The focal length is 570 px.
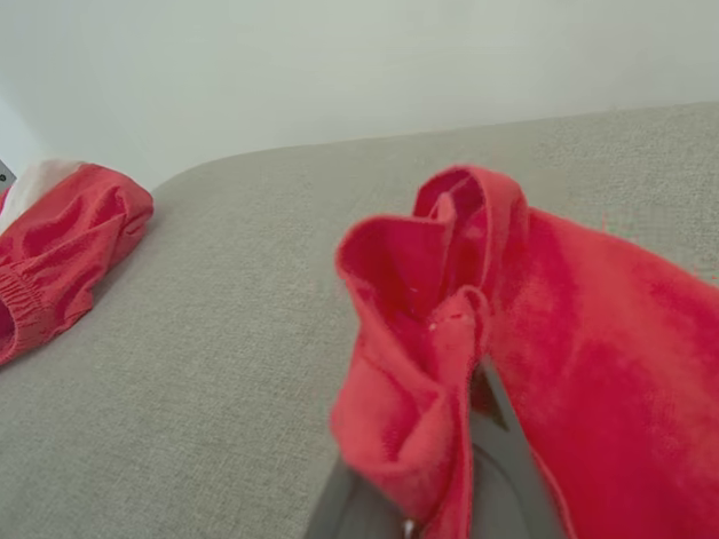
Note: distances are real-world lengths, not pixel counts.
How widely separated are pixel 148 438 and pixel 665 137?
0.306 m

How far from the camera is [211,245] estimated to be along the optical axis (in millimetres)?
414

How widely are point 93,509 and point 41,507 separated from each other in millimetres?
40

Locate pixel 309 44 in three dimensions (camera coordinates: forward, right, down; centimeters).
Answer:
(65.0, -5.0, -24.3)

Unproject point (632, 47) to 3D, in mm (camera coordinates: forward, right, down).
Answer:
(462, 232, -191)

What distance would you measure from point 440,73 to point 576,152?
11.98 inches

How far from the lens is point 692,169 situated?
0.251 meters

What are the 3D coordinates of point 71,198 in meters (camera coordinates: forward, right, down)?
(0.488, -0.223, -0.054)

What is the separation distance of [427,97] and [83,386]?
430 mm

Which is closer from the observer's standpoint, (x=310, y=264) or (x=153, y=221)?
(x=310, y=264)

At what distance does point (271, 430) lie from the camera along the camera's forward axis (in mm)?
239

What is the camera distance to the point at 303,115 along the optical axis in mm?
720

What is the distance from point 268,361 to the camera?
0.275 metres

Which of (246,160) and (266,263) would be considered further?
(246,160)

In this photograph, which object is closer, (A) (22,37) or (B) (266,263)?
(B) (266,263)

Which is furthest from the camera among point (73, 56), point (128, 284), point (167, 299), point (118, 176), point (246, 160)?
point (73, 56)

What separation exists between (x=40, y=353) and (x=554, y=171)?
35.4 centimetres

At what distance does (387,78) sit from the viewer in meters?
0.621

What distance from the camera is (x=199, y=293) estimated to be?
0.362m

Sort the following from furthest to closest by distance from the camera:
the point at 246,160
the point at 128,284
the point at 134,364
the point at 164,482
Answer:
1. the point at 246,160
2. the point at 128,284
3. the point at 134,364
4. the point at 164,482

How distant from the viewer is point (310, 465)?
0.216 metres

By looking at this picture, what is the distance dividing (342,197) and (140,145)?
0.673m

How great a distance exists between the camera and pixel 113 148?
997 mm
